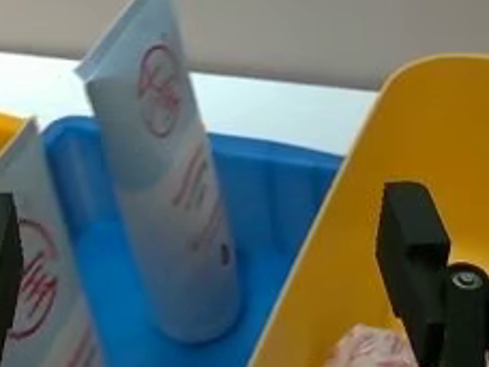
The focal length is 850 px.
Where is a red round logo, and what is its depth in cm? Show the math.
Location: (157, 76)
Opposite edges: (159, 43), (159, 136)
Span in the image = 136 - 43 = 93 px
True span ≈ 3.6 cm
Depth = focal length × true span / span in the image = 850 × 3.6 / 93 = 32.9 cm
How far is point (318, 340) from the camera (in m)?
0.302
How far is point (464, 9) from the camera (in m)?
0.491
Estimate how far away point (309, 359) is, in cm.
29.6
